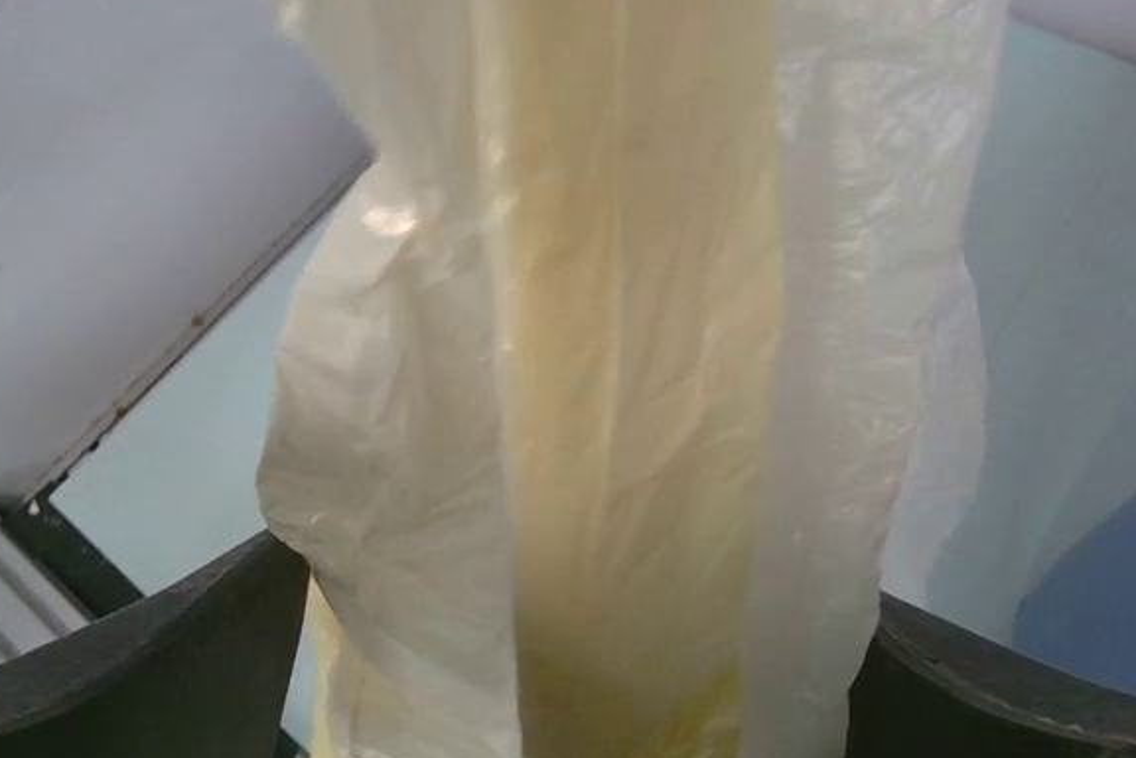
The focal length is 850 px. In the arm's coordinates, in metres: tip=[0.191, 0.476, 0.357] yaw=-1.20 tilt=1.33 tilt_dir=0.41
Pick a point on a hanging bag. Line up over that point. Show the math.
Hanging bag: at (614, 374)
Spot straight below the gripper: (520, 548)
Offset right in the image ≈ 0.020 m
Offset up in the image ≈ 0.000 m
Image right, in the arm's axes = (cos(yaw), sin(yaw)) = (cos(-1.20), sin(-1.20)) = (0.362, -0.932)
Image up, in the arm's axes = (-sin(yaw), cos(yaw)) = (0.932, 0.362)
Move = offset right * image right + offset up * image up = 0.020 * (0.362, -0.932) + 0.000 * (0.932, 0.362) = (0.007, -0.019) m
Target = tip + move = (0.191, 0.476) + (0.007, -0.019) = (0.198, 0.457) m
Distance to move = sqrt(0.007^2 + (-0.019)^2) = 0.02025 m
Lined up to begin with (within 0.02 m)? 0.02025 >= 0.02, so no
